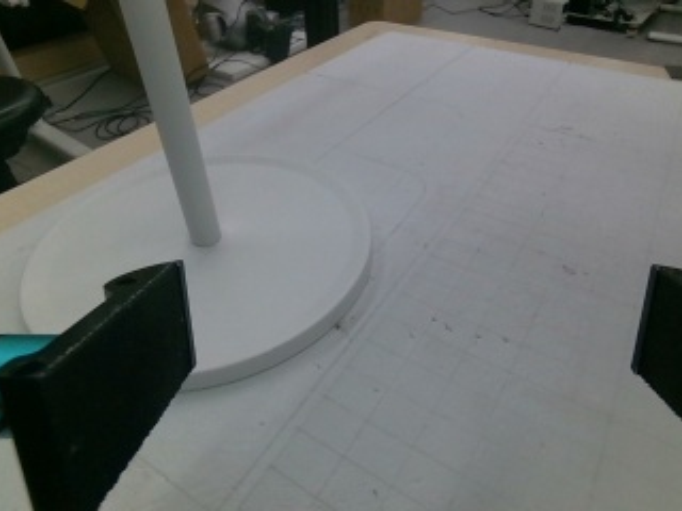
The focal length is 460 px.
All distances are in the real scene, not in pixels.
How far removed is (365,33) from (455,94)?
255 millimetres

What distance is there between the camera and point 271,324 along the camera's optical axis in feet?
0.796

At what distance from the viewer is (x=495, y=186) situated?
0.354 m

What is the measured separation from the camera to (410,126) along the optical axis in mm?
436

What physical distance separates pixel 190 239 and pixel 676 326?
0.267 meters

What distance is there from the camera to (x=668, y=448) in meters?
0.193

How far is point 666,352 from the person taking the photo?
0.073 m

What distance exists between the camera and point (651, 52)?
95.10 inches

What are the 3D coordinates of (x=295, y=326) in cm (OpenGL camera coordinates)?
(-2.3, -3.7, -24.1)

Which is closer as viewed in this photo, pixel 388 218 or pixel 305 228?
pixel 305 228

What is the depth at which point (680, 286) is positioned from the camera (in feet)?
0.228

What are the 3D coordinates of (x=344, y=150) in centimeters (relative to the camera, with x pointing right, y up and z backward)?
(0.3, 9.2, -40.6)

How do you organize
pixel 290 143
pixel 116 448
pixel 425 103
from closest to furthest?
pixel 116 448, pixel 290 143, pixel 425 103

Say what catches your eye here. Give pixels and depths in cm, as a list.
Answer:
- white stand [197, 265]: 28.1 cm

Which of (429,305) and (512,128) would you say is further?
(512,128)

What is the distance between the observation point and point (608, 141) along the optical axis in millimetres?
405

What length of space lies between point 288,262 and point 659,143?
35.7cm

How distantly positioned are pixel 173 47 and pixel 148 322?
0.186 meters
